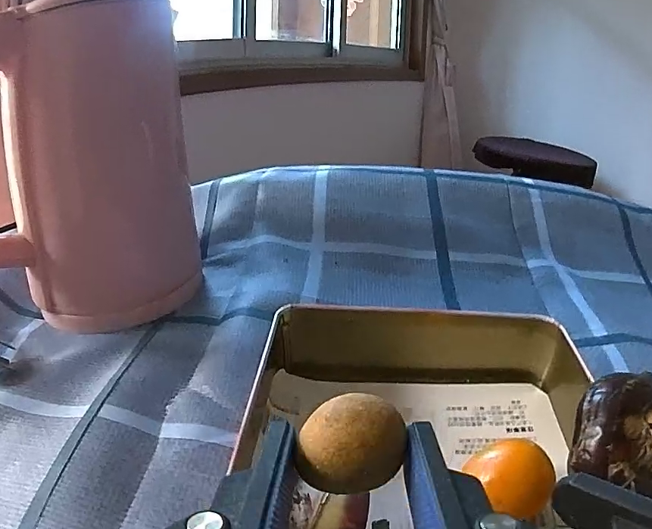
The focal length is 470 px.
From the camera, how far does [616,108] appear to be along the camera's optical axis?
6.760ft

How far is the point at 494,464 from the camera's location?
15.8 cm

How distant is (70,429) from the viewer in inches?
7.85

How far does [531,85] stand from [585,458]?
2669mm

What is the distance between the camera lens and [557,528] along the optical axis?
0.505ft

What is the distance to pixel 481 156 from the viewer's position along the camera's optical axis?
6.841 feet

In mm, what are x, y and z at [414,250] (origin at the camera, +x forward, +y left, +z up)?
(382, -73, 12)

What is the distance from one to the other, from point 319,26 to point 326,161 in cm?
58.2

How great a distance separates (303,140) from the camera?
166.1cm

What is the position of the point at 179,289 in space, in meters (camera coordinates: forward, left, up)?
(0.324, 0.105, -0.017)

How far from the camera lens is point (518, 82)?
233.5cm

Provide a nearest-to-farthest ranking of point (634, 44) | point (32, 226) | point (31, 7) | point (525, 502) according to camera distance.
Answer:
point (525, 502) → point (31, 7) → point (32, 226) → point (634, 44)

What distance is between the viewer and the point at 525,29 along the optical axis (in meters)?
2.193

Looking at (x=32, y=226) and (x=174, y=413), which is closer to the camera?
(x=174, y=413)

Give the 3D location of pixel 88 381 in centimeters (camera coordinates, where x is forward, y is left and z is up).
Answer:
(23.8, 13.8, -6.4)

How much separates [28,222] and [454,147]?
8.049 feet

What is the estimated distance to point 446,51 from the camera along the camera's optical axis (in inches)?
89.55

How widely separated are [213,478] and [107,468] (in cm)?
5.1

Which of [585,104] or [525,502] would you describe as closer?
[525,502]

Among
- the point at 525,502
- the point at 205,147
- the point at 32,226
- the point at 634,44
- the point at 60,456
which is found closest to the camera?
the point at 525,502

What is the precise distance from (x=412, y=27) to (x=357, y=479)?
249.8cm

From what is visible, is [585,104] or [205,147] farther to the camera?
[585,104]

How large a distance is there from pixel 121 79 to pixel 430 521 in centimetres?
28.6
